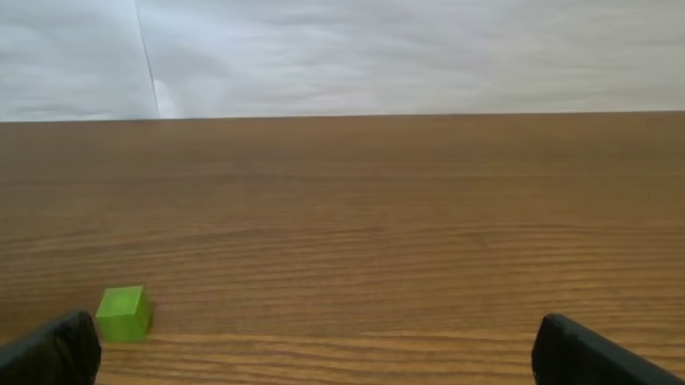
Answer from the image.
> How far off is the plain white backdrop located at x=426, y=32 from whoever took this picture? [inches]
~22.9 inches
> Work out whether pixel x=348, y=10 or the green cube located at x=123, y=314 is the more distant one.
pixel x=348, y=10
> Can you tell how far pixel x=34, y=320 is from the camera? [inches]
~12.4 inches
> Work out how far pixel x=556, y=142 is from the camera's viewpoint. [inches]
~22.4 inches
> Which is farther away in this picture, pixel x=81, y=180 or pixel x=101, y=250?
pixel x=81, y=180
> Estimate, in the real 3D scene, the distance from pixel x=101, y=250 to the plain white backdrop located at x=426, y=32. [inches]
~18.0 inches
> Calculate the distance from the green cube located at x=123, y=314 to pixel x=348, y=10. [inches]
~17.5 inches
